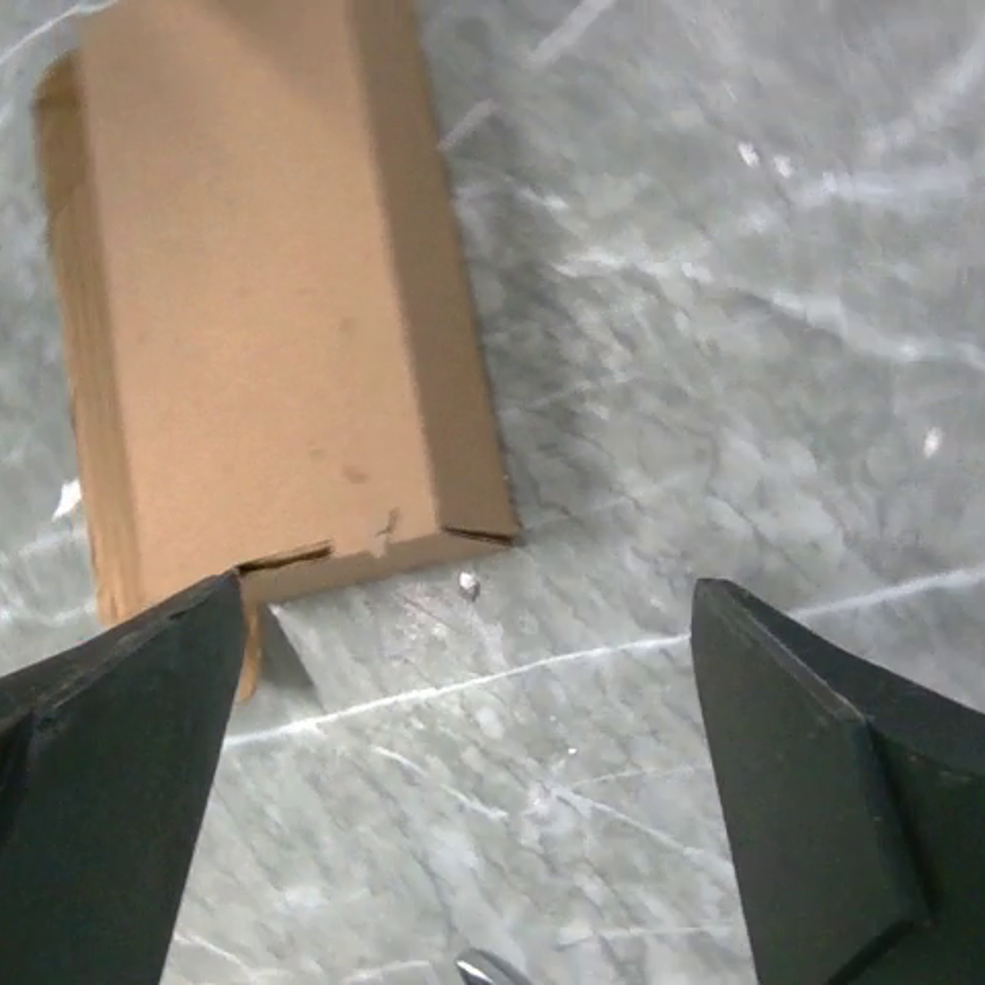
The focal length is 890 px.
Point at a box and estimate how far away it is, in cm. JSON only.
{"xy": [284, 405], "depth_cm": 23.3}
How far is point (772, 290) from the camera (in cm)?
24.2
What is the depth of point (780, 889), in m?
0.102
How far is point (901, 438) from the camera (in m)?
0.227
